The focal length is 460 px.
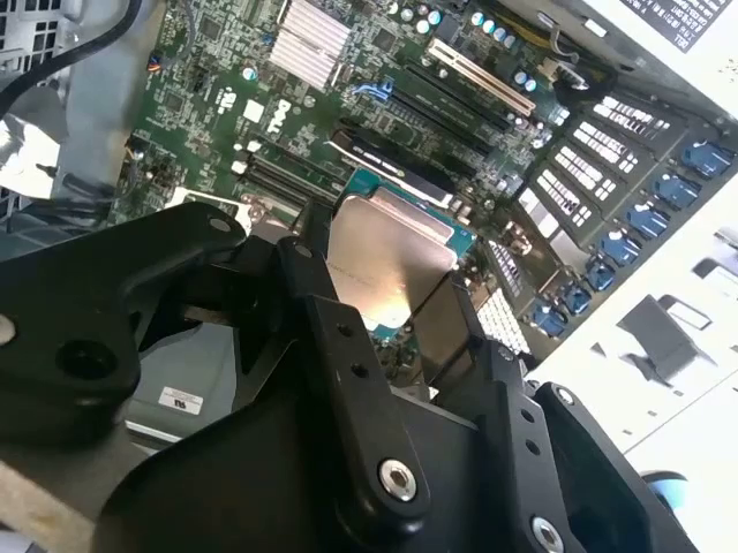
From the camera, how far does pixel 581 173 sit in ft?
1.000

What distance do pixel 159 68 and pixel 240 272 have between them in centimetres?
28.5

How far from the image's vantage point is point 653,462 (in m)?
0.618

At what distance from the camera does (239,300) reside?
0.348 ft

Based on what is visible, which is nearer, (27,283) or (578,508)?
(27,283)

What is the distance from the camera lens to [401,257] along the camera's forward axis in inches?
5.47

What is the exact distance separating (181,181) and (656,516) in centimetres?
36.6

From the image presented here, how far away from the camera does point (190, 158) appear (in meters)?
0.355

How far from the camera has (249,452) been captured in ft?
0.216

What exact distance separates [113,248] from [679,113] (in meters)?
0.288

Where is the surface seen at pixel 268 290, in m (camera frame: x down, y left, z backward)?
(0.003, 0.023, -0.104)

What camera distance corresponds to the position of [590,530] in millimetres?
92

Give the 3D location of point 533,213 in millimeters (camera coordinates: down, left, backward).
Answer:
(-47, -124, -341)

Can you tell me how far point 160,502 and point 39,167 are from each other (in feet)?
0.969

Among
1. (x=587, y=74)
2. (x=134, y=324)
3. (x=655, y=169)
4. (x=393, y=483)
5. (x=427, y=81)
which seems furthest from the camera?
(x=427, y=81)

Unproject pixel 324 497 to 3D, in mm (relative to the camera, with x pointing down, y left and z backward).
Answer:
(31, 6, -64)

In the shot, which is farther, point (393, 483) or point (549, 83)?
point (549, 83)

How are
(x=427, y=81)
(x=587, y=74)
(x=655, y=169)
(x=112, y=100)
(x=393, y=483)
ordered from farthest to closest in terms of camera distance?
(x=112, y=100) > (x=427, y=81) > (x=587, y=74) > (x=655, y=169) > (x=393, y=483)

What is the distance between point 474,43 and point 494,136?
69mm

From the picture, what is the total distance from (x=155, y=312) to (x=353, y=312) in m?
0.041

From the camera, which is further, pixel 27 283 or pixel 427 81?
pixel 427 81

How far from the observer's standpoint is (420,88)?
32.8 centimetres

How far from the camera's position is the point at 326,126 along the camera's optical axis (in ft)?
1.122
